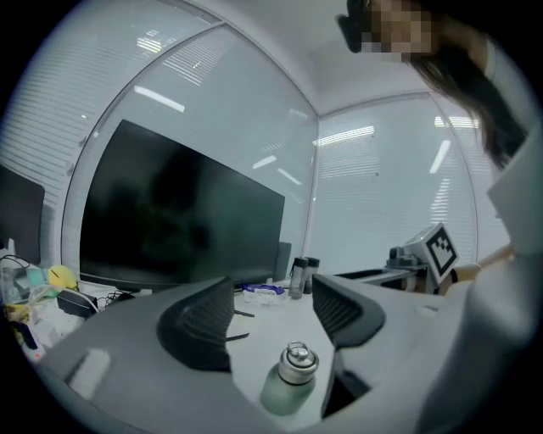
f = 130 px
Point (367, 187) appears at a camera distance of 28.8 inches.
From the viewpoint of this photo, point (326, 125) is 42.1 inches away.
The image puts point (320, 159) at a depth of 41.2 inches.
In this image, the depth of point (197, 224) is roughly 11.7 inches.
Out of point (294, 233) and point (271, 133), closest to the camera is point (271, 133).
